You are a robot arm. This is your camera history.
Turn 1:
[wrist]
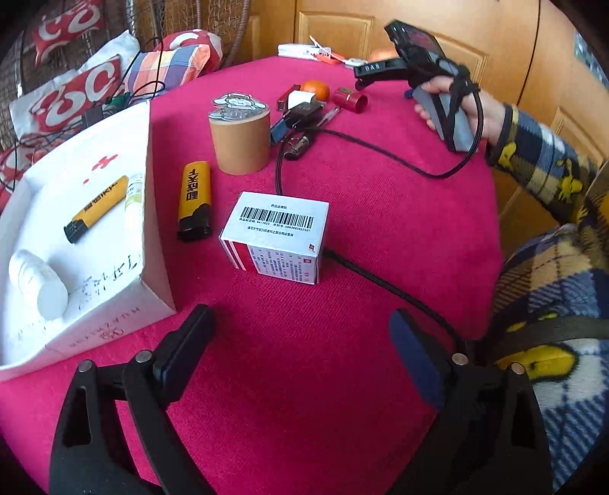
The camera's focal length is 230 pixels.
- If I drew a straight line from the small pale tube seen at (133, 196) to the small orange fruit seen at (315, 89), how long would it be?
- 10.2 inches.
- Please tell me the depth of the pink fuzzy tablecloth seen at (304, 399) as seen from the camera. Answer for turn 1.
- 3.7 inches.
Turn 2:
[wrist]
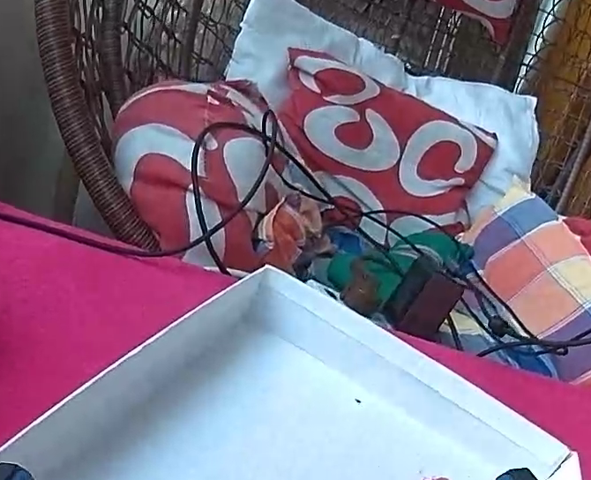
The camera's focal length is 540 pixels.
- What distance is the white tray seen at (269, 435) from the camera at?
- 11.0 inches.
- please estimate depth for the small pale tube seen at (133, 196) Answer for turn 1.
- 5.4 inches.
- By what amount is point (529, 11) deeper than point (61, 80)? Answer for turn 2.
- 23.1 inches.
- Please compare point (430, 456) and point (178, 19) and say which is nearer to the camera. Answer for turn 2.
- Point (430, 456).
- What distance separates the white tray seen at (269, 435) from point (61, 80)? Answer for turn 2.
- 11.6 inches.
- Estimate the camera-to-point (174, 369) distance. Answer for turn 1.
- 2.6 inches.
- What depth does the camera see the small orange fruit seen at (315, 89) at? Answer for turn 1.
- 10.3 inches.
